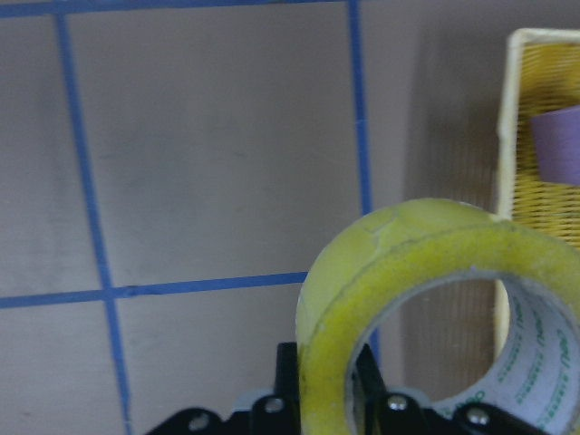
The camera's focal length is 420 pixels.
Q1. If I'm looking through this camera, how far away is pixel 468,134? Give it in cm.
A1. It's about 37.1 centimetres away.

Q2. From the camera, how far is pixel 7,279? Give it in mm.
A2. Roughly 366 millimetres.

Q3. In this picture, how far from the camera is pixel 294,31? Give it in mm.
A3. Maybe 346 millimetres.

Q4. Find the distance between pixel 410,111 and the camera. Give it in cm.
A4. Maybe 36.4 centimetres.

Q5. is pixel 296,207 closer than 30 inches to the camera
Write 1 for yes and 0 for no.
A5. 1

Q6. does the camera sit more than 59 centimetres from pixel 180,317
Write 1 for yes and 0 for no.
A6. 0

